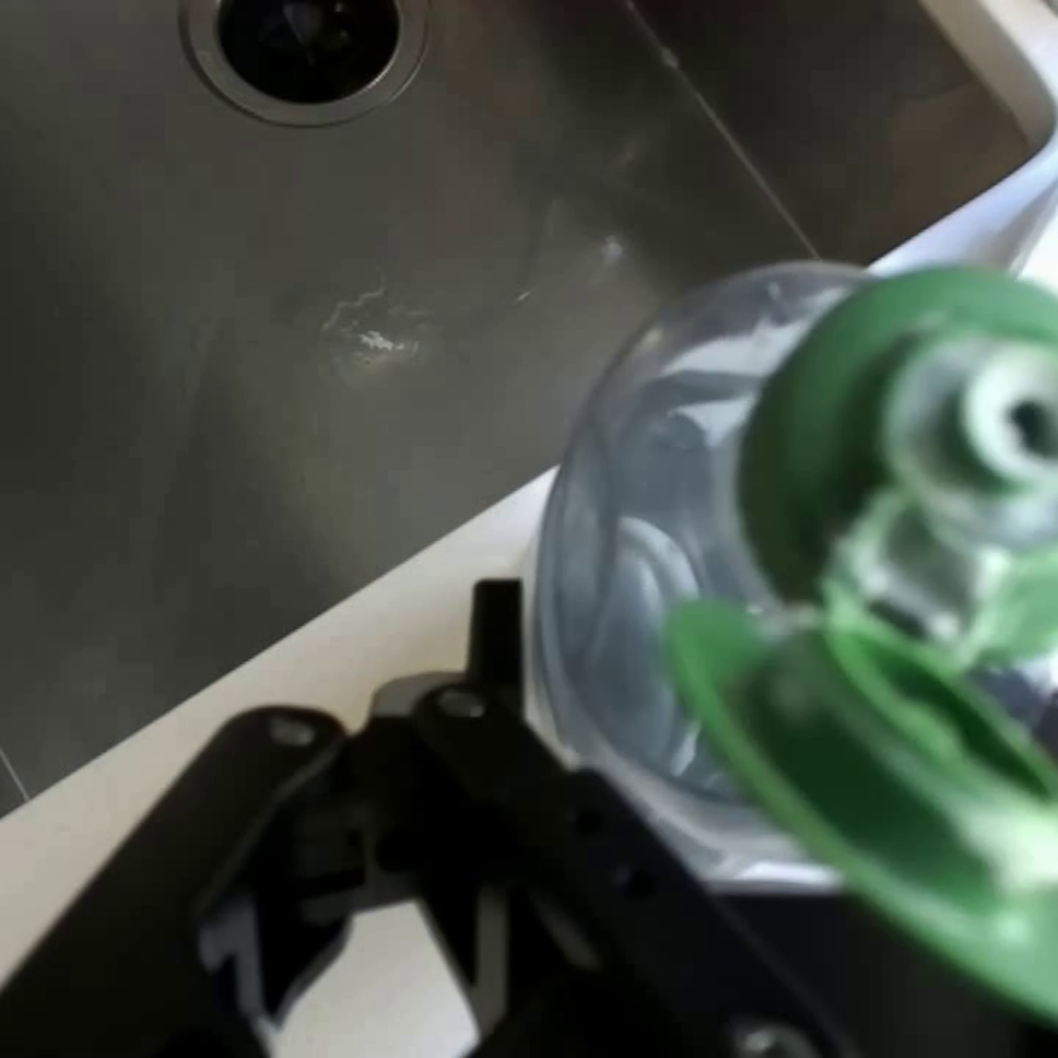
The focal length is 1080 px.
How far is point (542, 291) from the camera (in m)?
0.503
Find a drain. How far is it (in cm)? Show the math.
Location: (307, 60)
Endpoints: (196, 63), (419, 63)
Size in the image = 419 - 196 = 223 px
Real size ≈ 10.7 cm
Distance = focal length * real size / size in the image = 1080 * 10.7 / 223 = 51.8 cm
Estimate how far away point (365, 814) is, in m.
0.115
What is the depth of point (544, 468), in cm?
48.6
